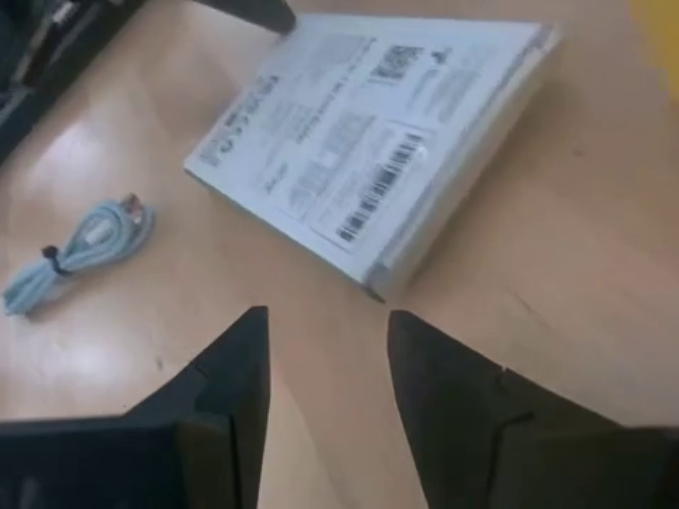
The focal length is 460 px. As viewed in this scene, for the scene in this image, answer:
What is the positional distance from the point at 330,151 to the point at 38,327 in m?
0.187

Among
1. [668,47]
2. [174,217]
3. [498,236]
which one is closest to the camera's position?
[668,47]

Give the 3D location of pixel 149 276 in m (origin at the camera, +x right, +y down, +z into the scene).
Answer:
(-0.083, 0.010, 0.196)

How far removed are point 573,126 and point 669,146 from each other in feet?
0.073

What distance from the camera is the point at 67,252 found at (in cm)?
21.3

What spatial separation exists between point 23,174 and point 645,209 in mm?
384

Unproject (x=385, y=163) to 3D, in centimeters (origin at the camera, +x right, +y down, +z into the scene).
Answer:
(1.3, -2.6, 13.4)

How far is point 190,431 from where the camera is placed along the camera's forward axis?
37 millimetres

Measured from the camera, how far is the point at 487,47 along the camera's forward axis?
0.132 meters

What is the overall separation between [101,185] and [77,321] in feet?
0.282

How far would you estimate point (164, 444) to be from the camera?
0.035 meters

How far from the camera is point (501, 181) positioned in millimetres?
130

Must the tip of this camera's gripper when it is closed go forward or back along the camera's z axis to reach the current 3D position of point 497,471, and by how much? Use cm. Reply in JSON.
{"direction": "back", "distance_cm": 4.4}

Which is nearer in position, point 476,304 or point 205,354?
point 205,354

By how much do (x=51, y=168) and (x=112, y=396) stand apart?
0.208 meters

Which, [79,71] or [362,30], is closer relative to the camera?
[362,30]

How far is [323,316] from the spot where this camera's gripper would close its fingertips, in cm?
3.3

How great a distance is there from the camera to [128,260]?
8.26 inches

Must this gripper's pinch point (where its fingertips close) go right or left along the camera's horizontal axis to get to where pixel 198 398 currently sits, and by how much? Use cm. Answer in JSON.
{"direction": "left", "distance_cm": 2.2}

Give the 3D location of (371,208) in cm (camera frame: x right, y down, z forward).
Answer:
(0.9, -1.3, 13.0)

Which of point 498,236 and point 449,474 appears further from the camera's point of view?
point 498,236

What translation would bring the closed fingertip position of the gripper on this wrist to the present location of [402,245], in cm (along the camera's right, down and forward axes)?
(1.4, -2.1, 1.1)

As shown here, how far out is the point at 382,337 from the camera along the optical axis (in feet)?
0.422

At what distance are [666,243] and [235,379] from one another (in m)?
0.096

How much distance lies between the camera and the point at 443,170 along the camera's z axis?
0.123m

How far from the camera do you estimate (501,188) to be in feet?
0.425

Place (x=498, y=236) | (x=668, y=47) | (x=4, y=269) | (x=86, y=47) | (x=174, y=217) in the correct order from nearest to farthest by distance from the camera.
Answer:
(x=668, y=47), (x=498, y=236), (x=174, y=217), (x=4, y=269), (x=86, y=47)
